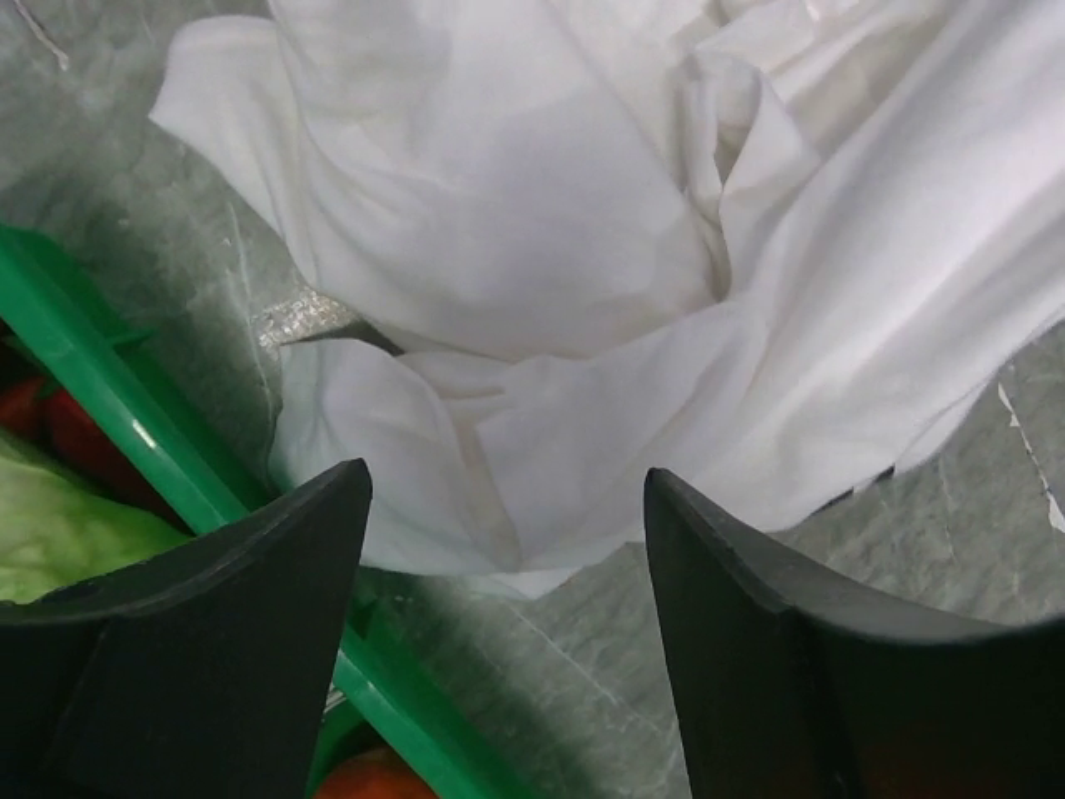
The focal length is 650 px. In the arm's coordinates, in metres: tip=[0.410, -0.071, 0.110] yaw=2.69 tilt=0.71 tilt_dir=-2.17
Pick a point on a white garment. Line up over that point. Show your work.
White garment: at (741, 245)
Going straight down, the gripper lands at: (489, 428)
Offset right in the picture ~ 0.084 m
Offset up in the picture ~ 0.058 m
Picture right, in the arm's axes = (cos(yaw), sin(yaw)) = (cos(2.69), sin(2.69)) = (-0.900, 0.436)
Picture up, in the arm's axes = (-sin(yaw), cos(yaw)) = (-0.436, -0.900)
Move = offset right * picture right + offset up * picture up = 0.084 * (-0.900, 0.436) + 0.058 * (-0.436, -0.900) = (-0.101, -0.016) m
Goal = tip + move = (0.410, -0.071) + (-0.101, -0.016) = (0.309, -0.087) m
Length of the move = sqrt((-0.101)**2 + (-0.016)**2) = 0.102 m
Lined up before the move (within 0.02 m)? 0.102 >= 0.02, so no
